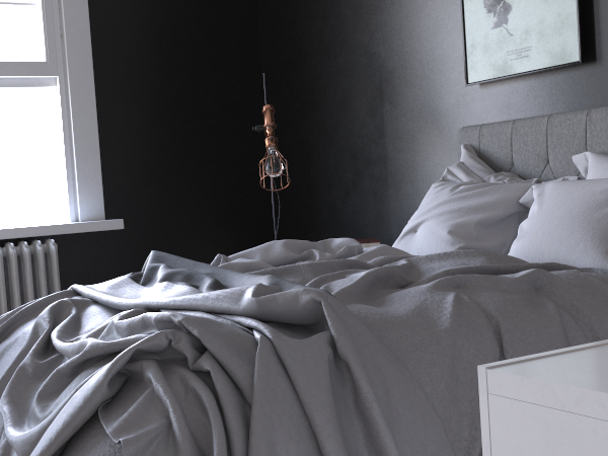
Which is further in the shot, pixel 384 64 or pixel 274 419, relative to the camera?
pixel 384 64

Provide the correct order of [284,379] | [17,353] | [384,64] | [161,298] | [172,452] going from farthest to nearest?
[384,64] → [17,353] → [161,298] → [284,379] → [172,452]

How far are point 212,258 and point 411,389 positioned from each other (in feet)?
14.7

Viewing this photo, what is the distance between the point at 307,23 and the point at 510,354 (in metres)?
4.16

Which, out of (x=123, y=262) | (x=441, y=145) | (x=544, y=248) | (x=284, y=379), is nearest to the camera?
(x=284, y=379)

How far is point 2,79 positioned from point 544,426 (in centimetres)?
571

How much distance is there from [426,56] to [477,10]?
1.72 ft

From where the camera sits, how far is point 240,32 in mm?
6813

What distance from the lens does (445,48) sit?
5.11 m

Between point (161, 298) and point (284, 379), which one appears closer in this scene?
point (284, 379)

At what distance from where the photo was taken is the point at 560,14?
4.33 m

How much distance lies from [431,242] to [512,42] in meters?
1.22

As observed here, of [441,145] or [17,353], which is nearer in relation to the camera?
[17,353]

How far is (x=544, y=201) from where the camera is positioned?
366 cm

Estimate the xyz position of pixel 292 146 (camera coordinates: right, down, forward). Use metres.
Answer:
(-0.09, -0.60, 6.62)

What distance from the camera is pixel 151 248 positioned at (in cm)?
644

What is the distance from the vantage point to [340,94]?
603 centimetres

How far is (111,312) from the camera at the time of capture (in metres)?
3.04

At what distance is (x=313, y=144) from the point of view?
6.37 m

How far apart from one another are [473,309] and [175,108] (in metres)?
4.24

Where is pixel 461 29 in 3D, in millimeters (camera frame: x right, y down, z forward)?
(859, -1084, 4992)

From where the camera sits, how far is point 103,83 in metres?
6.25

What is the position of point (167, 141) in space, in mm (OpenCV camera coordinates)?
(-994, -631, 6503)
